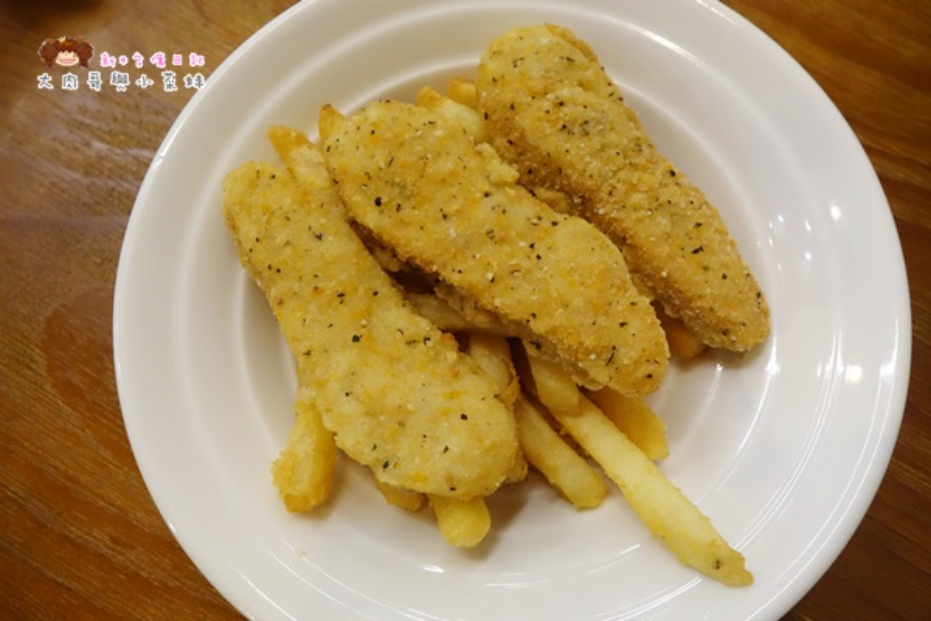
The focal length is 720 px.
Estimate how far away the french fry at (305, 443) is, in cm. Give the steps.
Edge pixels: (303, 386), (300, 514)
True size ≈ 3.5 cm
Size in the image = √((303 − 300)² + (514 − 386)²) = 128 px
Distance = focal length × true size / size in the image = 720 × 3.5 / 128 = 19.7 cm
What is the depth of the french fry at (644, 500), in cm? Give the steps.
Edge pixels: (569, 414), (741, 587)
True size ≈ 6.3 cm
Size in the image = √((741 − 569)² + (587 − 414)²) = 244 px
Distance = focal length × true size / size in the image = 720 × 6.3 / 244 = 18.6 cm
